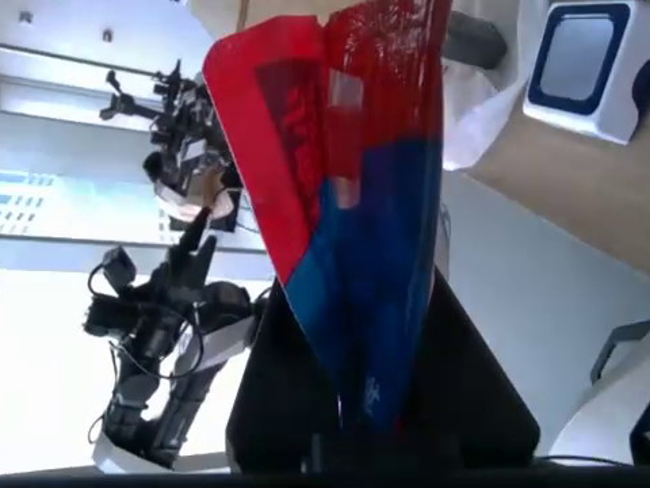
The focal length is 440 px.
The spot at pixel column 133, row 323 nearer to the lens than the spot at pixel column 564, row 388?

yes

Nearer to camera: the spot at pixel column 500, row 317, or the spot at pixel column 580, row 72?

the spot at pixel column 580, row 72

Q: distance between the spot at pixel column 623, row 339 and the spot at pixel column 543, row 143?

674 millimeters

